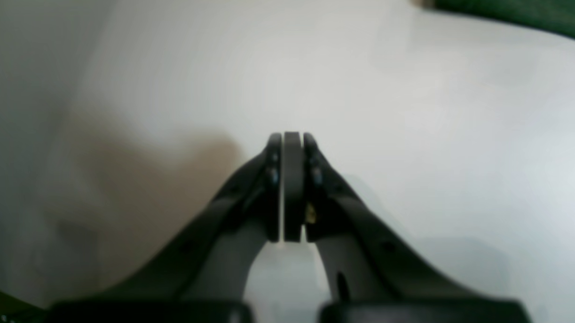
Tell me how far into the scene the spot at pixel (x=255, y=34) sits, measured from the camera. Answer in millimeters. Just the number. 182
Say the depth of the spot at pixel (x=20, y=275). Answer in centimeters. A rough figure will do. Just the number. 25
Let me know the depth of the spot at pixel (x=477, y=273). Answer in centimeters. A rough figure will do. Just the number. 14
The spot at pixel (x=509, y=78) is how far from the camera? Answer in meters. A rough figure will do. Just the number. 0.14
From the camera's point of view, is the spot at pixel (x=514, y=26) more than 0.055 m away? yes
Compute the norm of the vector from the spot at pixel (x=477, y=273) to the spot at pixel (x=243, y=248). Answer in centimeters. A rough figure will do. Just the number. 14
